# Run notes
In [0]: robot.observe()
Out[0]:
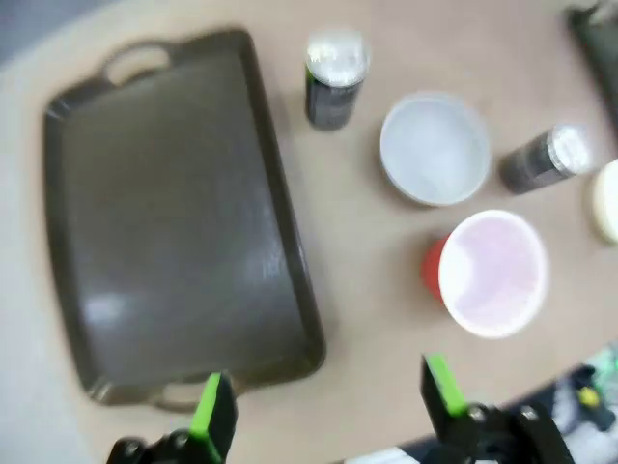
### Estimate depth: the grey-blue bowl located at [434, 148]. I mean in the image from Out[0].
343 millimetres

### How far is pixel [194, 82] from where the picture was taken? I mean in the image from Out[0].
346 millimetres

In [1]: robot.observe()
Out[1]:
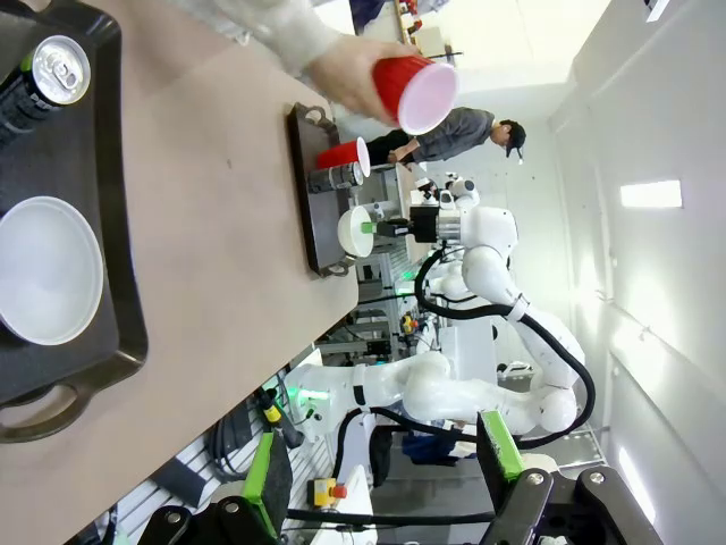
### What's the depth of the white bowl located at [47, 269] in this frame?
291 millimetres

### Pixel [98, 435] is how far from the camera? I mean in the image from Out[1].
364 millimetres

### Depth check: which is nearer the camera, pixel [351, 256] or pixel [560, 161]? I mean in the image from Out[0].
Pixel [560, 161]

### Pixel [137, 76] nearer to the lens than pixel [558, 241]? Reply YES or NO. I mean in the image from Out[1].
YES

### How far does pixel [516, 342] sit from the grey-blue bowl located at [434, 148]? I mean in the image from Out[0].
238 millimetres

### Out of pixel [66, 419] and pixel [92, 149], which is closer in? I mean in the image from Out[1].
Pixel [66, 419]

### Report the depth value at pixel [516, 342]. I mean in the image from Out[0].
336 millimetres

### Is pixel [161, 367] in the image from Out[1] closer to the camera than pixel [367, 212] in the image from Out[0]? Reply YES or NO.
NO

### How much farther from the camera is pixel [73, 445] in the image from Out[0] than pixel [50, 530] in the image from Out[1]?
64 millimetres

